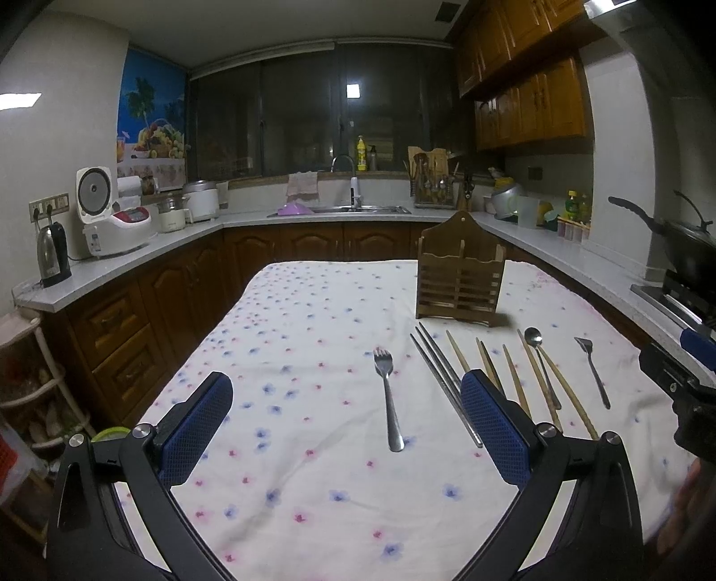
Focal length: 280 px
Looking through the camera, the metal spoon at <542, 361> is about 1.1 ft away.
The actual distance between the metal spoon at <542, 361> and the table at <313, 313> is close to 1.3 ft.
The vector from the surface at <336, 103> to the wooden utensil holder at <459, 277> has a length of 6.6 ft.
